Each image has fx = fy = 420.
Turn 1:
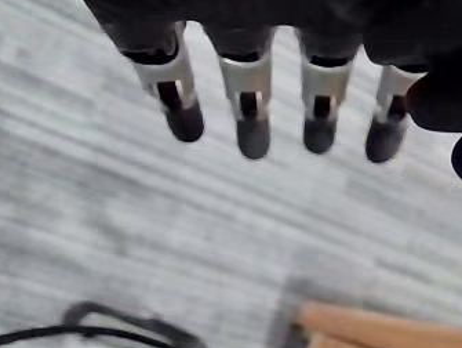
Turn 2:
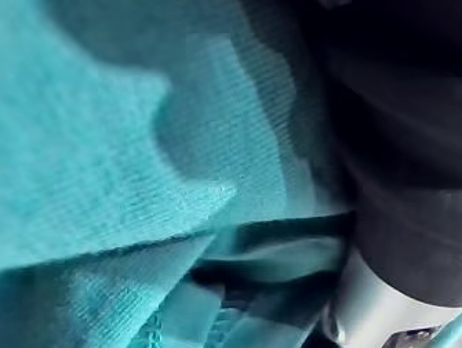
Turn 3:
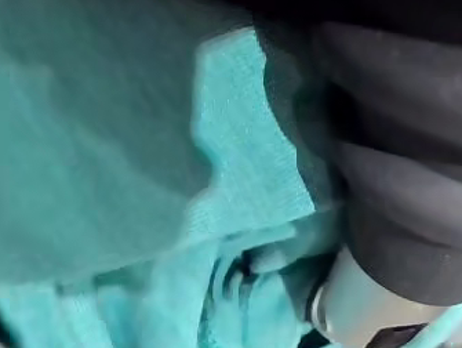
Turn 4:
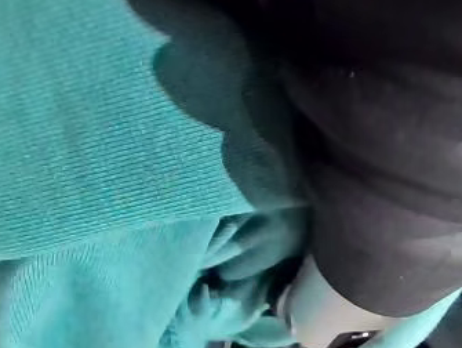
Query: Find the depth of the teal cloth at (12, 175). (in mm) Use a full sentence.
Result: The teal cloth at (12, 175) lies at roughly 71 mm from the camera.
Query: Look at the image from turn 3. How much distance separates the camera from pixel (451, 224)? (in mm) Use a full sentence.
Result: The camera is separated from pixel (451, 224) by 57 mm.
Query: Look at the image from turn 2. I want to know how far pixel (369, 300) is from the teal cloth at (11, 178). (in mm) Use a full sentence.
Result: Measured point to point, pixel (369, 300) and the teal cloth at (11, 178) are 65 mm apart.
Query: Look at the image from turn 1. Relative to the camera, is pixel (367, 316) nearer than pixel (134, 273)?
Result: yep
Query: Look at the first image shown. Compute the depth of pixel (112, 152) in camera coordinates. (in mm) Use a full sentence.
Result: Relative to the camera, pixel (112, 152) sits at a depth of 568 mm.
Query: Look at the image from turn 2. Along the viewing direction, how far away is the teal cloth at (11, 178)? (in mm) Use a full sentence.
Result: Relative to the camera, the teal cloth at (11, 178) sits at a depth of 57 mm.
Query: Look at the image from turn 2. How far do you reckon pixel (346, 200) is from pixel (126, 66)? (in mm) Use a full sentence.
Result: The distance of pixel (346, 200) from pixel (126, 66) is about 41 mm.
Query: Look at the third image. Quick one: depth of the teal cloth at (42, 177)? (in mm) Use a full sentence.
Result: The z-distance from the camera to the teal cloth at (42, 177) is 81 mm.
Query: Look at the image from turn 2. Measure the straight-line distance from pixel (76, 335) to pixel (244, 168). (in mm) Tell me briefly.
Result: Straight-line distance, pixel (76, 335) to pixel (244, 168): 37 mm.
